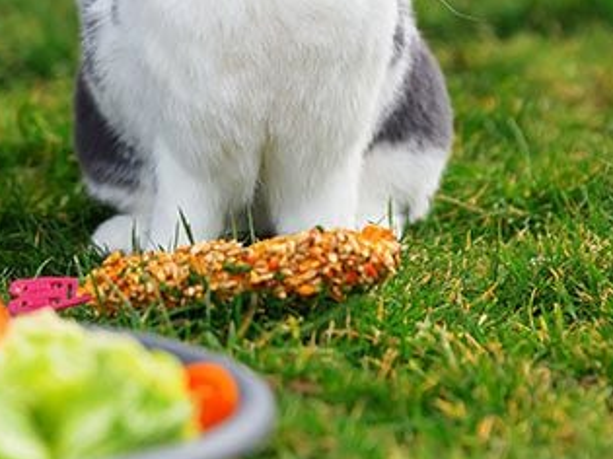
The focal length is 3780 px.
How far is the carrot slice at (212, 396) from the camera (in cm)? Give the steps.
Edge pixels: (198, 361), (215, 429)
True size ~ 3.6 cm
Size in the image = sqrt((215 - 198)**2 + (429 - 361)**2) = 70 px
Depth = focal length * true size / size in the image = 3780 * 3.6 / 70 = 194.4 cm
